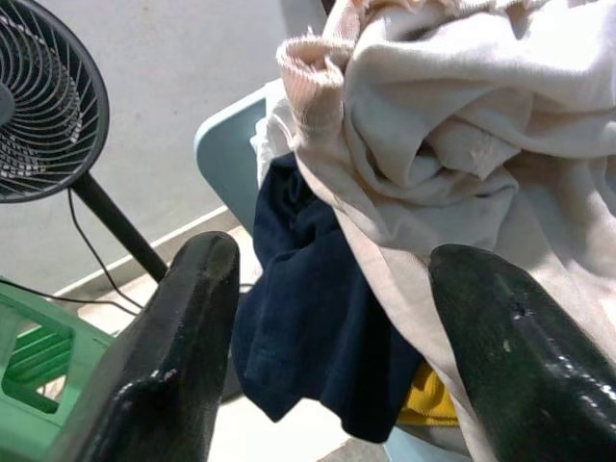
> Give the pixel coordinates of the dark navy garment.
(318, 319)
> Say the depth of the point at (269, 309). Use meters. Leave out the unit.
0.204
